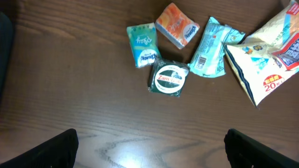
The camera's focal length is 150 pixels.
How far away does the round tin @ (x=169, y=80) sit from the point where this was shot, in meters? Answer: 0.28 meters
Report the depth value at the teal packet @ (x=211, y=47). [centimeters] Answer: 29 centimeters
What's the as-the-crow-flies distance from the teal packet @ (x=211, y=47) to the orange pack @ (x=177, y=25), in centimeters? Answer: 8 centimeters
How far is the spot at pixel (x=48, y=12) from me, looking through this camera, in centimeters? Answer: 29 centimeters
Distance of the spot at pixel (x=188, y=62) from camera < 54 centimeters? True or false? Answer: True
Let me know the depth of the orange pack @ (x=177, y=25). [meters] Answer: 0.28 meters
